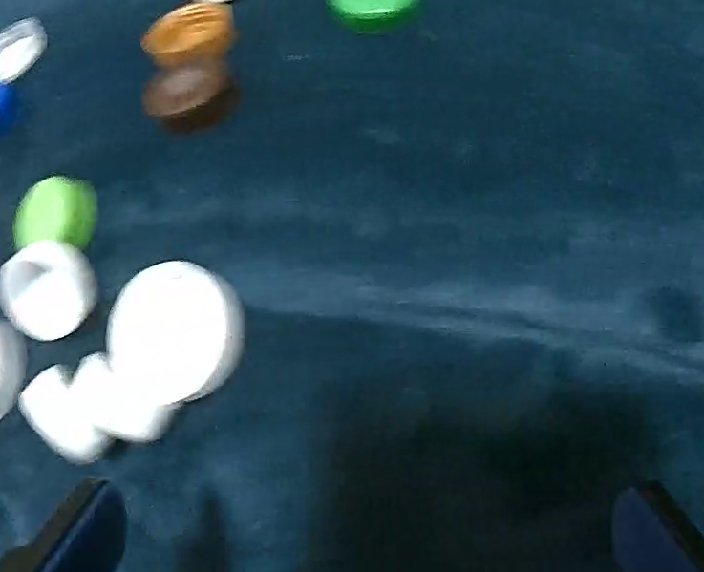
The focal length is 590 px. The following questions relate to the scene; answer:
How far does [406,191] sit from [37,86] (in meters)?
0.176

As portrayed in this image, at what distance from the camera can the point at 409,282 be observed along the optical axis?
0.495 feet

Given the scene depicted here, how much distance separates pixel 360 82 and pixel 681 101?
0.099m

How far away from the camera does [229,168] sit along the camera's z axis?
0.581 ft

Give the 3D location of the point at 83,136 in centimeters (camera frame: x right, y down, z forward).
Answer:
(-10.1, -5.9, 20.1)

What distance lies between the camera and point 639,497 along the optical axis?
9.3 cm

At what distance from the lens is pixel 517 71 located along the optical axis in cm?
16.6

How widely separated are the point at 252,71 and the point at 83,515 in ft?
0.494

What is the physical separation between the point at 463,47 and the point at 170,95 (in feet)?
0.308

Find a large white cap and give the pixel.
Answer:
(175, 330)

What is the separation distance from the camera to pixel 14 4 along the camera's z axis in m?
0.257

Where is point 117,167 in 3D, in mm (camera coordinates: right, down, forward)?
(-81, -43, 189)

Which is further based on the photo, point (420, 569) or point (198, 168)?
point (198, 168)

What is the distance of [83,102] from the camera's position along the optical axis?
208mm

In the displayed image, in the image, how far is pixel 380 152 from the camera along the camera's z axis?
16.6cm

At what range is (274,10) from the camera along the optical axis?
0.650ft
